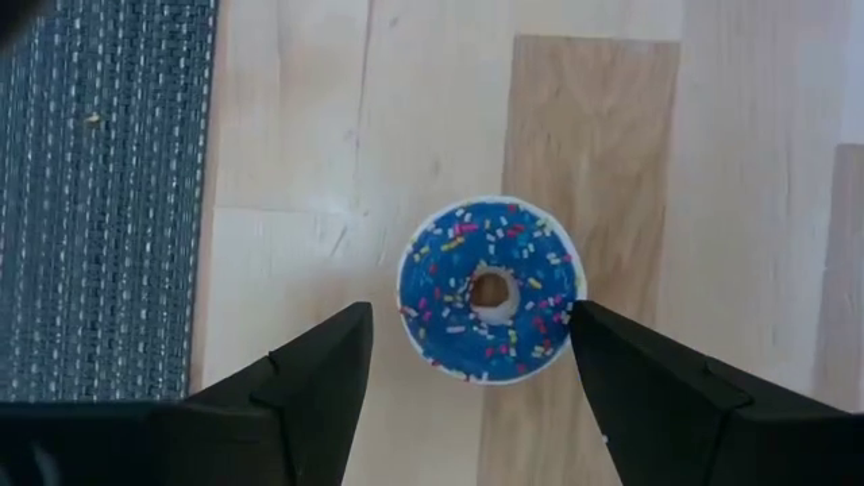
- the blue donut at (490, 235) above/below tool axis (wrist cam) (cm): up: 2
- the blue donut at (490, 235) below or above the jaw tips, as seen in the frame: above
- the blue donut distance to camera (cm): 11
